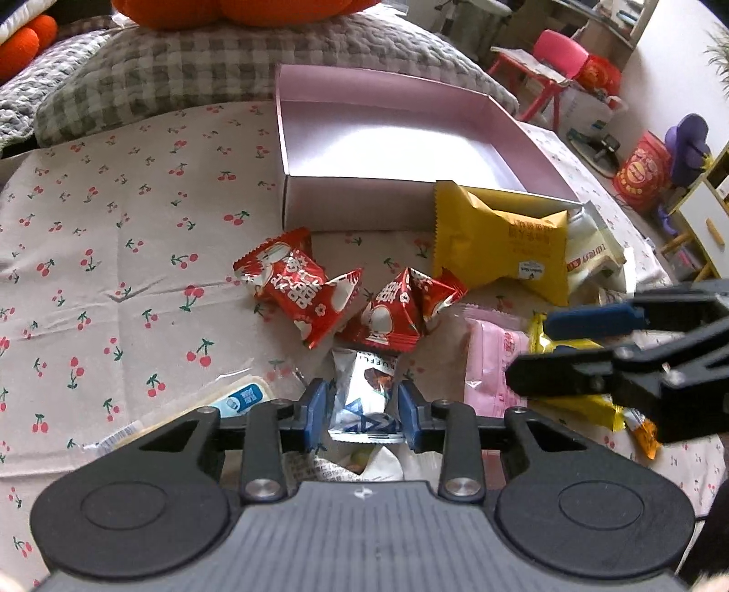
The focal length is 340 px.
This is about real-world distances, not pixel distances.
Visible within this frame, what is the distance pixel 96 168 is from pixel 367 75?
11.06 inches

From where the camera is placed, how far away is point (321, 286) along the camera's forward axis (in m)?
0.164

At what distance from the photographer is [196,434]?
77mm

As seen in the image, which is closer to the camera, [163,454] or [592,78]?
[163,454]

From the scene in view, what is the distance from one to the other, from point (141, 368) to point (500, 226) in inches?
8.70

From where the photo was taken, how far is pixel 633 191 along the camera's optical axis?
1112mm

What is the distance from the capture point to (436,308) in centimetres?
17.4

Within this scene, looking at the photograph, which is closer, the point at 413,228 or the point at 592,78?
the point at 413,228

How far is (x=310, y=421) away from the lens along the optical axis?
103 millimetres

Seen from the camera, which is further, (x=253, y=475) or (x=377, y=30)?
(x=377, y=30)

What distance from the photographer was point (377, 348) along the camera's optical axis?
17.2cm

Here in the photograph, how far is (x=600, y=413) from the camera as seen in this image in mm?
173

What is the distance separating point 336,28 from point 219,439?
0.434 metres

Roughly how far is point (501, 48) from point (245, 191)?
1.639 m

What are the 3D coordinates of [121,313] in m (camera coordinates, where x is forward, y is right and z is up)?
(0.164, -0.141, -0.002)

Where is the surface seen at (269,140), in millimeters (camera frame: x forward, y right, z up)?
(262, -80, 148)

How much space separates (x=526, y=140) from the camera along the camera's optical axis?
295 millimetres
